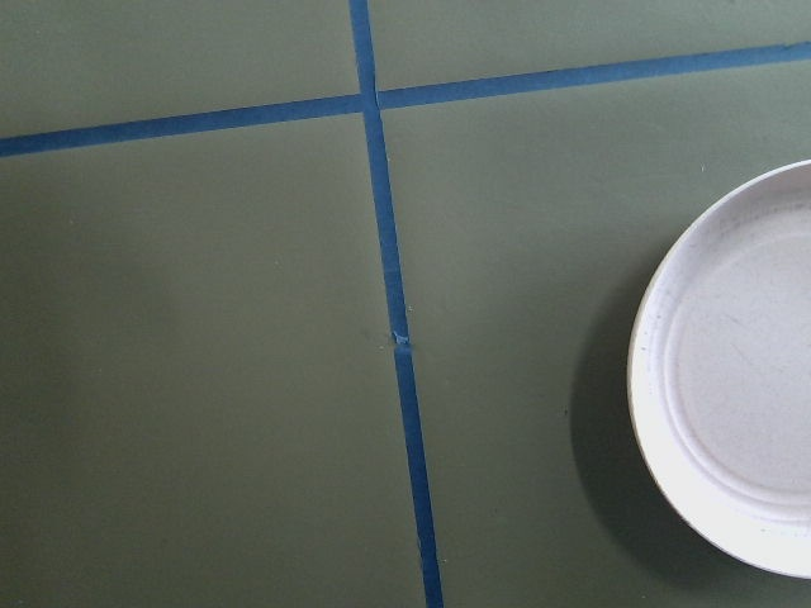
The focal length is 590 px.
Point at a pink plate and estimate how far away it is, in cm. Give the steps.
Location: (741, 393)
Edges: (719, 200), (719, 547)
Span in the image = 547 - 200 = 347 px
True span ~ 18.3 cm
Depth = focal length * true span / span in the image = 590 * 18.3 / 347 = 31.1 cm
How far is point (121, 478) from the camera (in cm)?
33.5
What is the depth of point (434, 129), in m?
0.32
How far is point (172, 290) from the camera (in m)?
0.33
